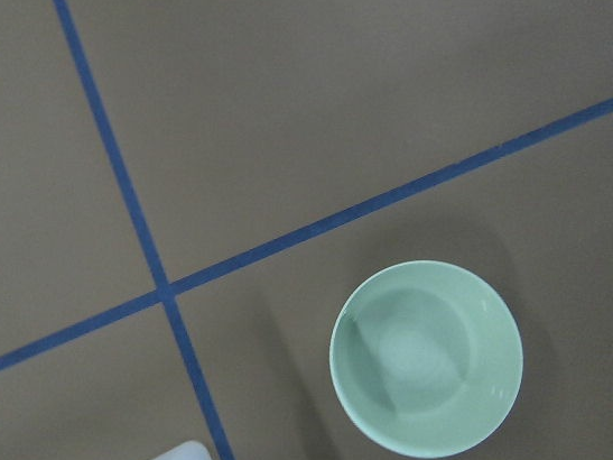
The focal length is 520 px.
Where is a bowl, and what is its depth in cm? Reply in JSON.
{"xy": [427, 351], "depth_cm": 36.6}
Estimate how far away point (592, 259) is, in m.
0.370
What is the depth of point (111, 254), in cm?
38.4
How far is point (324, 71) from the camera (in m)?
0.393
